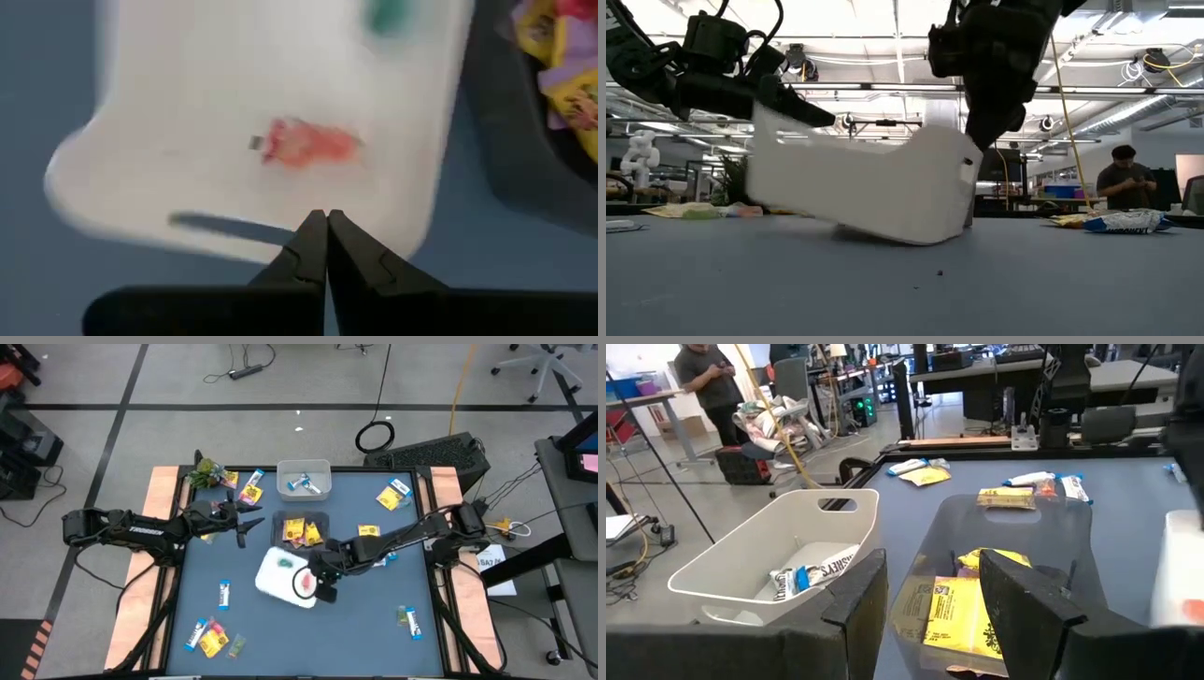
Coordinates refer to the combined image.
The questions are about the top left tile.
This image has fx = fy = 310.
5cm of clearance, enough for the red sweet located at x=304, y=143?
yep
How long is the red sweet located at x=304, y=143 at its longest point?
Judging from the image, the red sweet located at x=304, y=143 is about 5.4cm long.
